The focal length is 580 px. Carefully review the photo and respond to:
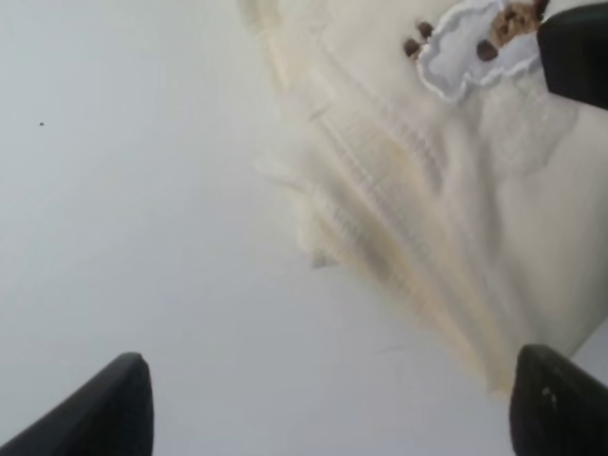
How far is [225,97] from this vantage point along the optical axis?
7.61 inches

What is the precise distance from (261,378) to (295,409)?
0.74 inches

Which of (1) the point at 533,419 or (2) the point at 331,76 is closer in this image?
(1) the point at 533,419

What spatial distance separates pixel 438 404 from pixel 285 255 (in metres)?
0.08

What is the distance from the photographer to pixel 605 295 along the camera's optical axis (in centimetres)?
20.4

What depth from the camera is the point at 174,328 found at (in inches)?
8.52

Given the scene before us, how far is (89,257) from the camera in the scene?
20.9 centimetres

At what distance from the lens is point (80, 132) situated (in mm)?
196

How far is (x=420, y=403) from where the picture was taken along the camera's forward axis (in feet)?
0.73

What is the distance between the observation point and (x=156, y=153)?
198 millimetres

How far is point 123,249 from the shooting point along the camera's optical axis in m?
0.21

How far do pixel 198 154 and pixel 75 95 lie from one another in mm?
44

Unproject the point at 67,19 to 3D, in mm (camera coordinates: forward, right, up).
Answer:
(186, -75, 65)

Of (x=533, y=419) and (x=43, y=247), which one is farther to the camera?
(x=43, y=247)

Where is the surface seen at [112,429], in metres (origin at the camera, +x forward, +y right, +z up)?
(0.091, -0.029, -0.032)

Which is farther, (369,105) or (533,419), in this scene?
(369,105)

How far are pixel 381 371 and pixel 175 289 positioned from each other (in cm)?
8.3

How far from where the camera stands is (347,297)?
21.1 centimetres

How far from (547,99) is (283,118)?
0.09 meters

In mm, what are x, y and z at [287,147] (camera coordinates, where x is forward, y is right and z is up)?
(196, -5, 26)

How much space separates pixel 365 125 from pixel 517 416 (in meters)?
0.11
